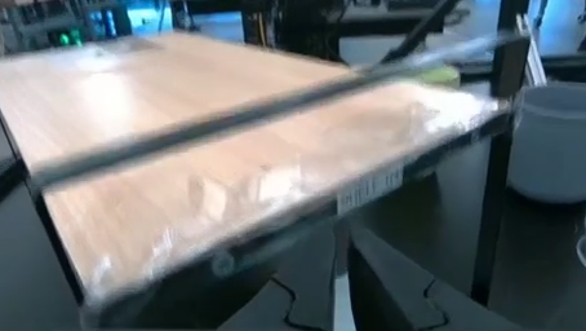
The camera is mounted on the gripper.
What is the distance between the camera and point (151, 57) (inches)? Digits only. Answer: 14.2
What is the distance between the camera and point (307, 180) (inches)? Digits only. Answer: 5.9
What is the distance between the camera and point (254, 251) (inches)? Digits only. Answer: 5.0
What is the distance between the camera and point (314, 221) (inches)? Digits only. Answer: 5.5
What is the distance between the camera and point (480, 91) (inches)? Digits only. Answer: 26.7
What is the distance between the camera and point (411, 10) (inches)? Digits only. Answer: 43.4
